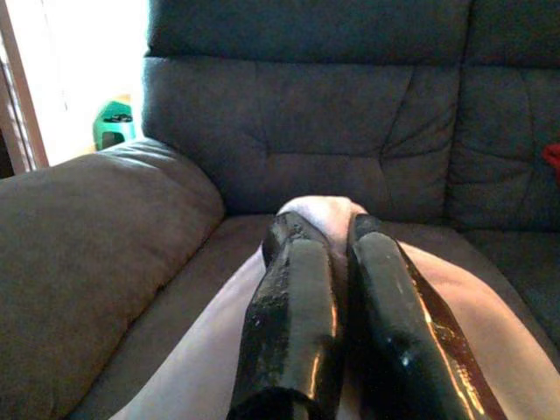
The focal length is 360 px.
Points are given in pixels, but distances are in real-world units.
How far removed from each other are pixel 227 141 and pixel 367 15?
1.185ft

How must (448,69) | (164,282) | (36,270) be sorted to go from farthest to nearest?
1. (448,69)
2. (164,282)
3. (36,270)

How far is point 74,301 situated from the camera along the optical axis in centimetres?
34.3

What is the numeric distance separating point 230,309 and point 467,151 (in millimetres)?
720

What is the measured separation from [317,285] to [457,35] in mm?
777

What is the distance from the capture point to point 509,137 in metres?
0.67

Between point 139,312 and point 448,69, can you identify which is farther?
point 448,69

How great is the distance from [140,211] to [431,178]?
0.54 m

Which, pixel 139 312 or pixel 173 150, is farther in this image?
pixel 173 150

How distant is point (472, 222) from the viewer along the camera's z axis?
0.69m

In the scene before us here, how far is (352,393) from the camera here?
0.219 ft

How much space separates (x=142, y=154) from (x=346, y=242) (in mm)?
634

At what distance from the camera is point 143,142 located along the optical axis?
0.72 meters

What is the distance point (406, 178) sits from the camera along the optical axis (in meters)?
0.69

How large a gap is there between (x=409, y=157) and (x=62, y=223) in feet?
1.95

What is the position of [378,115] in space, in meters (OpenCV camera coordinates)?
(0.196, -0.177, 0.687)

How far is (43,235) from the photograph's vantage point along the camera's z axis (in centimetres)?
37.0

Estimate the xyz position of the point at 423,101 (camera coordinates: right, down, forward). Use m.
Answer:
(0.286, -0.205, 0.687)

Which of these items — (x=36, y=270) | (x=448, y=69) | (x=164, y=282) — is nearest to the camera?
(x=36, y=270)

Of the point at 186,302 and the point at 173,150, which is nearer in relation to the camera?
the point at 186,302

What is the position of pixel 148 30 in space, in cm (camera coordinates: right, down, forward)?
(-27.5, -37.3, 74.1)

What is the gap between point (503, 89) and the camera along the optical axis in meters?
0.67

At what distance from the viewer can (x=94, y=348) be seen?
0.34 m
